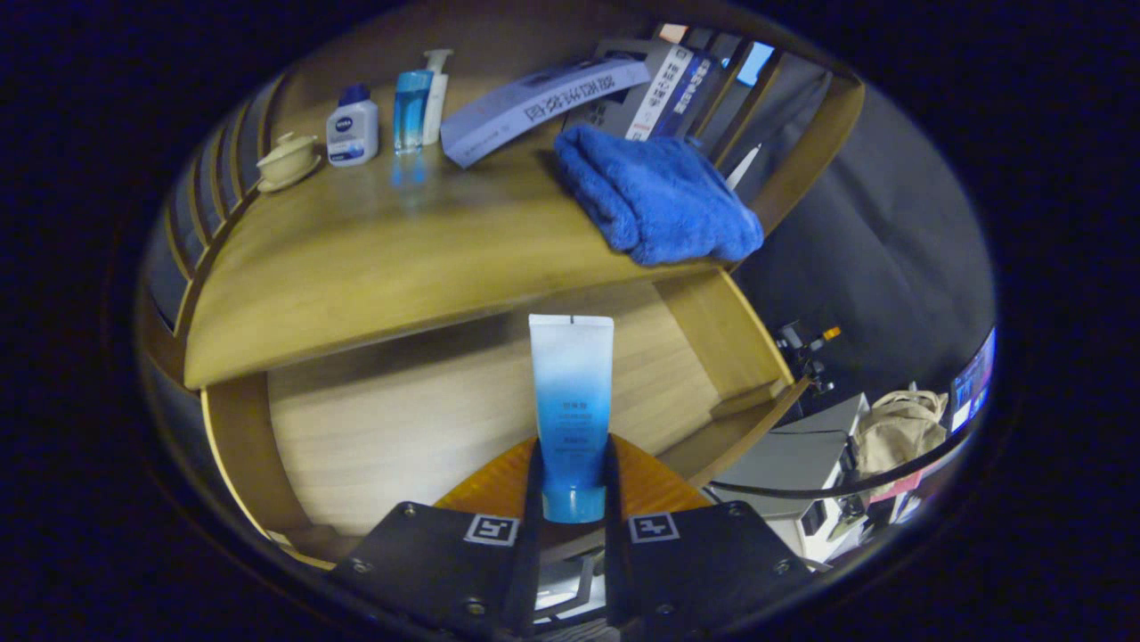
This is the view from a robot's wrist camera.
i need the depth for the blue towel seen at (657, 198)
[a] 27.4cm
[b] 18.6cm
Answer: [b]
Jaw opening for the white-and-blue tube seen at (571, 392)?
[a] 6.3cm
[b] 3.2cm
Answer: [b]
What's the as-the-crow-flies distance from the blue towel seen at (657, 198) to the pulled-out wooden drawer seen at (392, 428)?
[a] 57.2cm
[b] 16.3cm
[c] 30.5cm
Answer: [c]
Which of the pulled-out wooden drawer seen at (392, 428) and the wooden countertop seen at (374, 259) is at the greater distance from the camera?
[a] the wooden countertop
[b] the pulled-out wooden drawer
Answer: [b]
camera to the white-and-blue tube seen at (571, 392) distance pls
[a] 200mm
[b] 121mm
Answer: [b]
